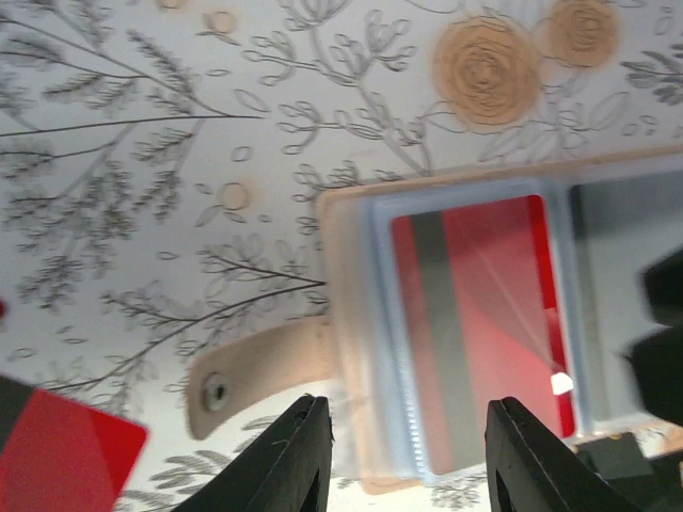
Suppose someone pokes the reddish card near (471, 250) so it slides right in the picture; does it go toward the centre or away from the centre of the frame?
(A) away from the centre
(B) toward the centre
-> A
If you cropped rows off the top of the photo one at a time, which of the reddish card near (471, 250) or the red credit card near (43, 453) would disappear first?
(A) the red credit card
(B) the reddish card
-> B
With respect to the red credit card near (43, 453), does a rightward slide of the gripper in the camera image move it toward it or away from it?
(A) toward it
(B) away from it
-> B
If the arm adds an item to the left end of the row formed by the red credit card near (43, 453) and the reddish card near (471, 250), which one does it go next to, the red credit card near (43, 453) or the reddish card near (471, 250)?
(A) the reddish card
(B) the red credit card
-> B
